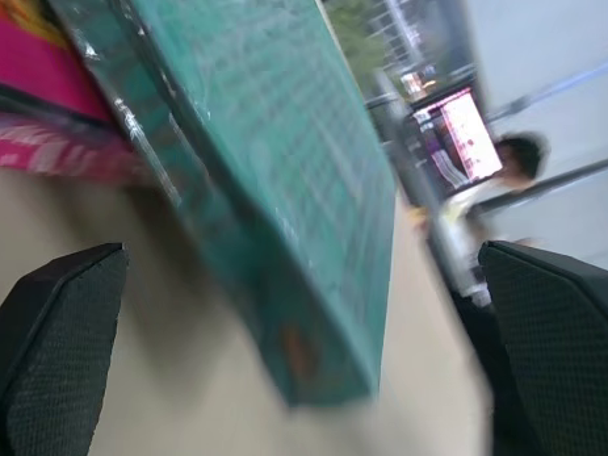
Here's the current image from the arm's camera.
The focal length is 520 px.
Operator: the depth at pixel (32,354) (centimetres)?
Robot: 6.0 centimetres, roughly.
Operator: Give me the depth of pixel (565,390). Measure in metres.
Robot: 0.078 metres from the camera.
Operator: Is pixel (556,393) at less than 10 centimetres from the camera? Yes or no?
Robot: Yes
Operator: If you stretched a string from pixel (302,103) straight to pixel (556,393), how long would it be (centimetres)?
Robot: Looks like 14.3 centimetres.
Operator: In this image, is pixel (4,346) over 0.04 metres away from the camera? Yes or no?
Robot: Yes
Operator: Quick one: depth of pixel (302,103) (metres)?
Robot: I'd say 0.198 metres.
